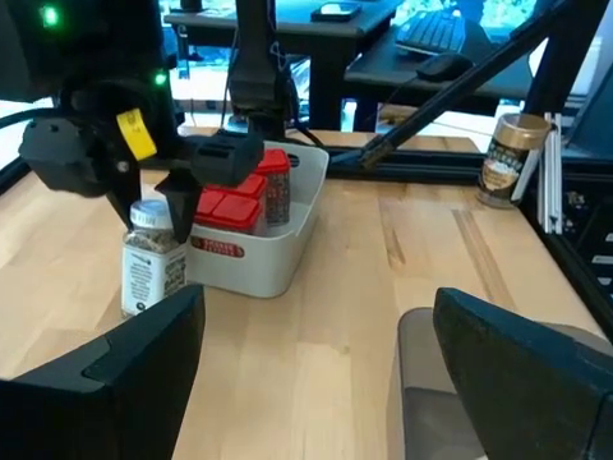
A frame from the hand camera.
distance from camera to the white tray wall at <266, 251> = 0.371 m
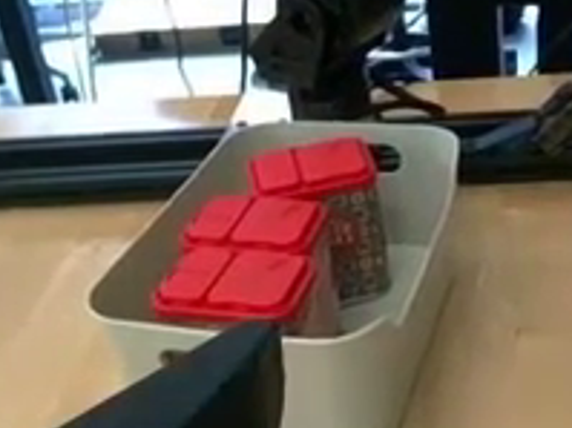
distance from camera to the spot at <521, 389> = 0.449 m
